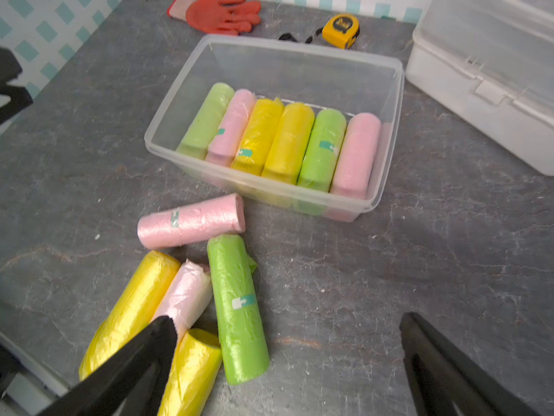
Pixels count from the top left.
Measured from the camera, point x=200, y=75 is 358 millimeters away.
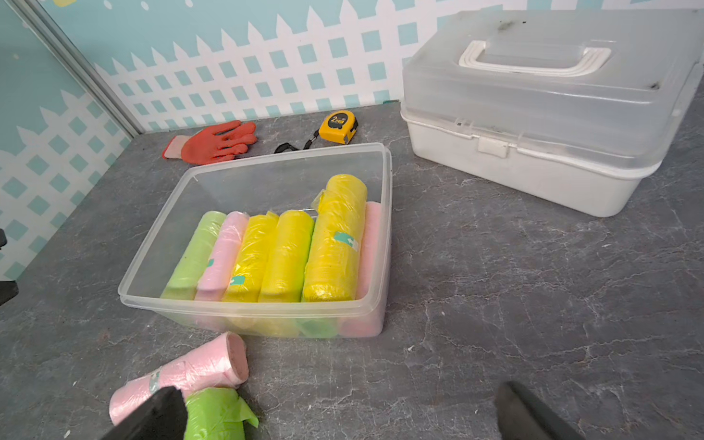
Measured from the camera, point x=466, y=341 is 318 millimeters away.
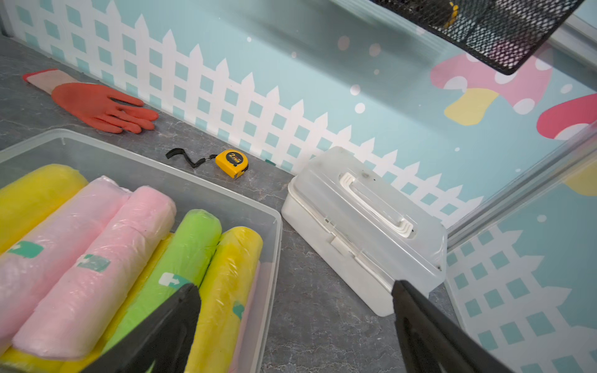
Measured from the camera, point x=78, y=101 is 397 millimeters away.
